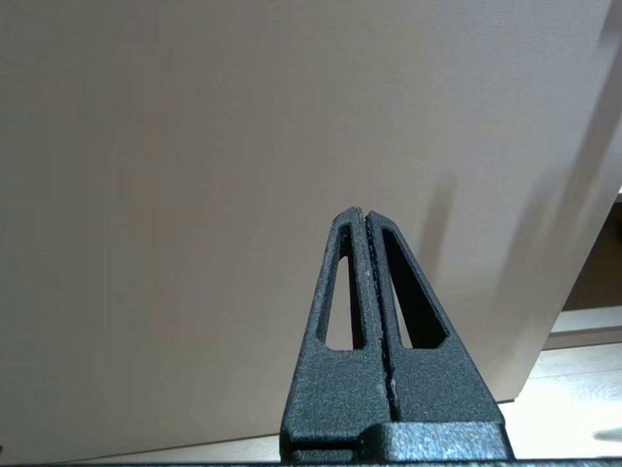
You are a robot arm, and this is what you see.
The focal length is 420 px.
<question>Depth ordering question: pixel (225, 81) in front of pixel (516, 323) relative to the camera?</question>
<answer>Yes</answer>
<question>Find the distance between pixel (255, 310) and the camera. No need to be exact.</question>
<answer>57 cm</answer>
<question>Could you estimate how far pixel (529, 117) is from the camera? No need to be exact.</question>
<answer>42 cm</answer>
